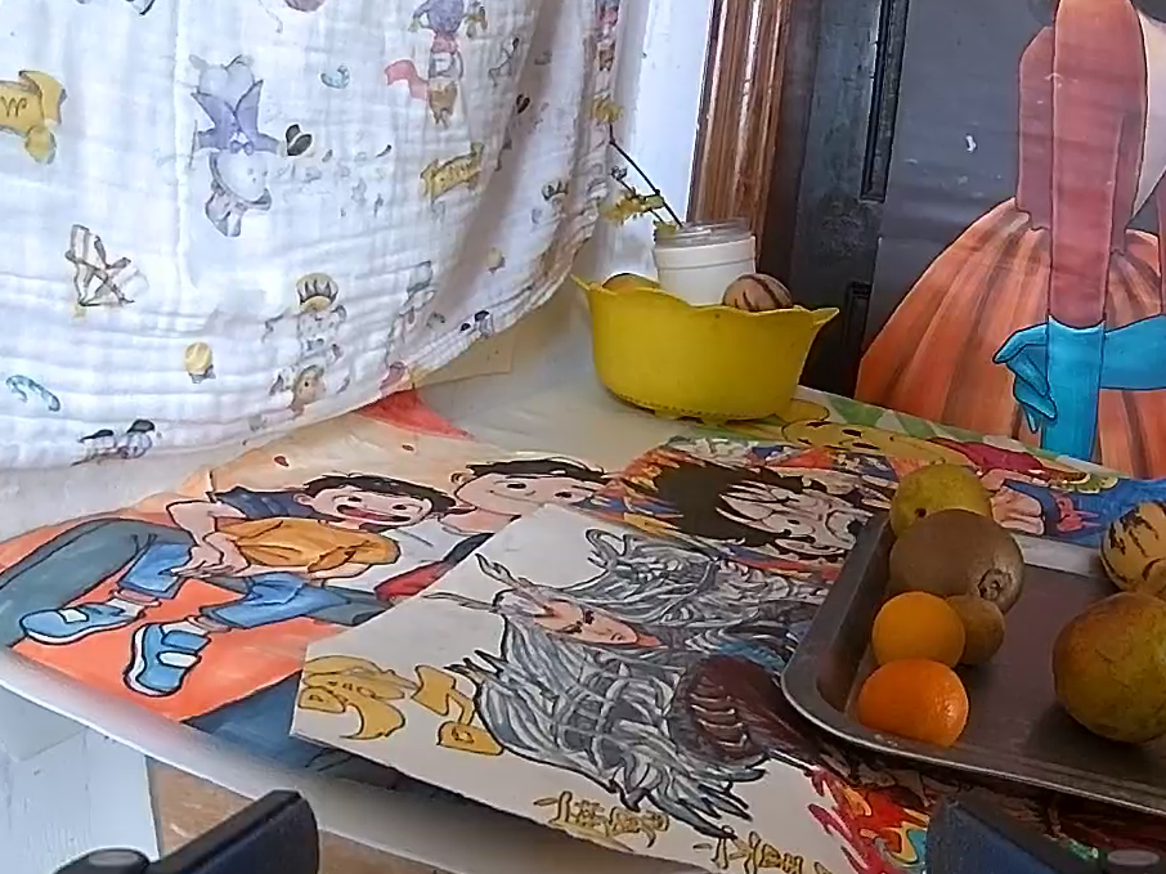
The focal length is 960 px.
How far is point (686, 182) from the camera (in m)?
0.86
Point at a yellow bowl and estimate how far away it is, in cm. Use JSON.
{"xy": [699, 349], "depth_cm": 69.5}
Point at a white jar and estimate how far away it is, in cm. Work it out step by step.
Location: (705, 256)
Endpoints: (654, 265), (755, 261)
Size in pixels = √((755 - 654)² + (265 - 261)²) = 101 px
True size ≈ 7.8 cm
Depth = focal length × true size / size in pixels = 960 × 7.8 / 101 = 74.1 cm
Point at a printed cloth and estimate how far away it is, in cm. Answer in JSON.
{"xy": [101, 63], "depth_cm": 26.0}
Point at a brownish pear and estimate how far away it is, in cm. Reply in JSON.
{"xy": [1126, 671], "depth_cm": 28.0}
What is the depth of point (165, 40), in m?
0.28
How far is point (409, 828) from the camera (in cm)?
21.1
